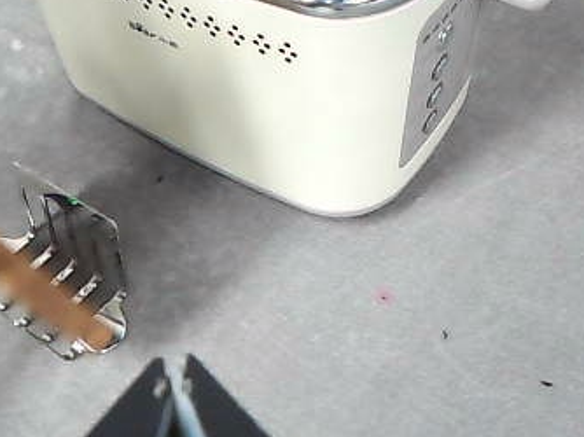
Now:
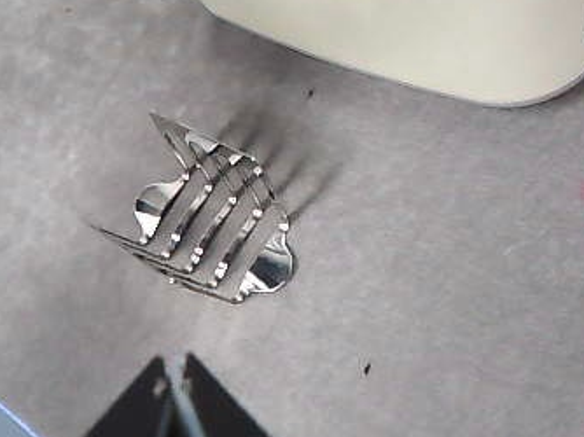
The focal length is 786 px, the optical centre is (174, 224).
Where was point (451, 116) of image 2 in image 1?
[279, 217]
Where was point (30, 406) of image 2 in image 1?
out of view
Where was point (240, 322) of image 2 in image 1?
[68, 379]
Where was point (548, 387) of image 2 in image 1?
out of view
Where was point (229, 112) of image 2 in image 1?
[80, 183]
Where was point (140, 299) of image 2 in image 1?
out of view
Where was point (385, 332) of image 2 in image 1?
hidden
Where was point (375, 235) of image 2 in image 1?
[204, 311]
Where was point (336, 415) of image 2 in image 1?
out of view
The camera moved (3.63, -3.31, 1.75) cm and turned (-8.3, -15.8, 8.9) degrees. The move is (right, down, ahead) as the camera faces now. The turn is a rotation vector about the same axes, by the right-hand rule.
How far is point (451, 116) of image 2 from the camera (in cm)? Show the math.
In image 1: (279, 217)
Lens distortion: small
Corrected for the turn = (279, 217) rotated by (8.3, 15.8, -8.9) degrees = (505, 61)
Shift in y = 61 - 116 = -55 px
Pixels from centre = 61 - 224 = -163 px
Depth = (focal length * move down - pixels from centre * move ahead) / shift = (786 * (-3.31) - (-163) * 1.75) / (-55) = (-2601.66 - (-285.25)) / (-55) = -2316.41 / (-55) = 42.1 cm
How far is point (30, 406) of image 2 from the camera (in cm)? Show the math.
In image 1: out of view, so can't triangulate
Depth: about 47.6 cm
